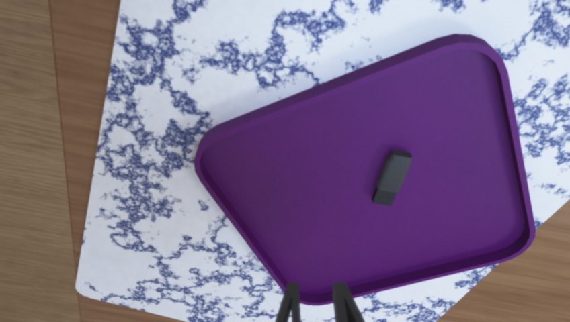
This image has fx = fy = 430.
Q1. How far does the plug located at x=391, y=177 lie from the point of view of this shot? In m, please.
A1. 0.252

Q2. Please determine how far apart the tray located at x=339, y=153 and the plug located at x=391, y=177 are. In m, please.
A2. 0.034

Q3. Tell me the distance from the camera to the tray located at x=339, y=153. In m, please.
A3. 0.252

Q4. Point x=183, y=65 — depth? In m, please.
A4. 0.225

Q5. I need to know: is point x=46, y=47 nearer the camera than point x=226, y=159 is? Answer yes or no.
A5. no

